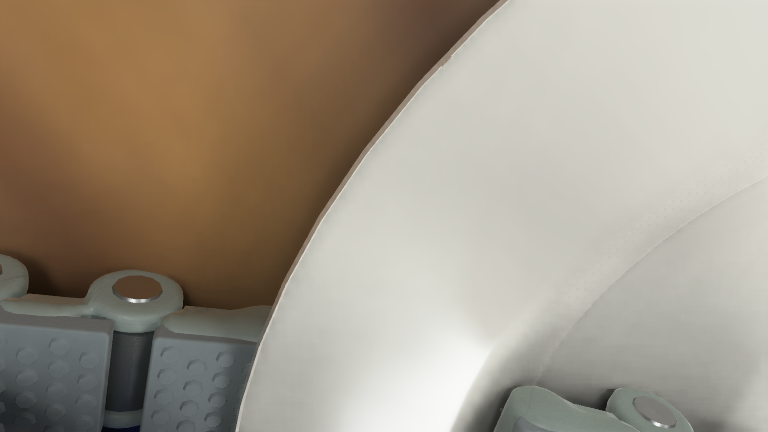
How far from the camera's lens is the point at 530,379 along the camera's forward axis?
0.349 ft

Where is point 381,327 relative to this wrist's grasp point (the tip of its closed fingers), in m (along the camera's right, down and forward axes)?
(0.000, 0.001, -0.059)

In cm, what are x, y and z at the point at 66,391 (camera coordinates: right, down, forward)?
(-4.9, 2.7, 8.9)

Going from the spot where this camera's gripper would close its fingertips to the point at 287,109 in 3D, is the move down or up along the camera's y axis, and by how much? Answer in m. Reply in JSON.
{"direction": "up", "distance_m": 0.034}

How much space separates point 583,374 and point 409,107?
2.55 inches

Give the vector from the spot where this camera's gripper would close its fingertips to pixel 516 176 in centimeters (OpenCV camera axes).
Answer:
(1.9, -2.2, -6.7)

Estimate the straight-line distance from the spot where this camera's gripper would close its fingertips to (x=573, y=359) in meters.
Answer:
0.056

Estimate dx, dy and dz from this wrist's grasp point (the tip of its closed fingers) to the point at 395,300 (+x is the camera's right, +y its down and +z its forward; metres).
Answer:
(0.002, -0.004, -0.061)

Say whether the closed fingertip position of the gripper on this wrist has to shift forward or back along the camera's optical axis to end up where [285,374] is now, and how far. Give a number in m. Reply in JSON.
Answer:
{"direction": "back", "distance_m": 0.058}

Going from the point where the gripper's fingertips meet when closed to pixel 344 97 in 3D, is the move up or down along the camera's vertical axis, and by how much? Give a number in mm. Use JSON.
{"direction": "up", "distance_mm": 36}

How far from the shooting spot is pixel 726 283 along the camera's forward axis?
103mm

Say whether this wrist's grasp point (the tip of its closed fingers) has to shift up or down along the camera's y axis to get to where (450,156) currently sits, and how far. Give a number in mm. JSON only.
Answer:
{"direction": "up", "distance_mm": 25}

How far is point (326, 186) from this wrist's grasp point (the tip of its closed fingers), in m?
0.056

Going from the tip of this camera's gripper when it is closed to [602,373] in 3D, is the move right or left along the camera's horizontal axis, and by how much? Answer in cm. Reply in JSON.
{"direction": "right", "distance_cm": 4.1}

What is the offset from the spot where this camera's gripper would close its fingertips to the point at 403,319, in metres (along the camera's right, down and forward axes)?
(0.003, -0.001, -0.060)

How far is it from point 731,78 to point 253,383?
82mm

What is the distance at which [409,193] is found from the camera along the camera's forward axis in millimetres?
81

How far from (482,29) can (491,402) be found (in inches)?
2.51

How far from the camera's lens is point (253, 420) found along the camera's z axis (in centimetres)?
9.3

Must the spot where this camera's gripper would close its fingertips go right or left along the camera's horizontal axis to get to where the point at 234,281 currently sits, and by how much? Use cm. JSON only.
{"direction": "left", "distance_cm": 2.7}
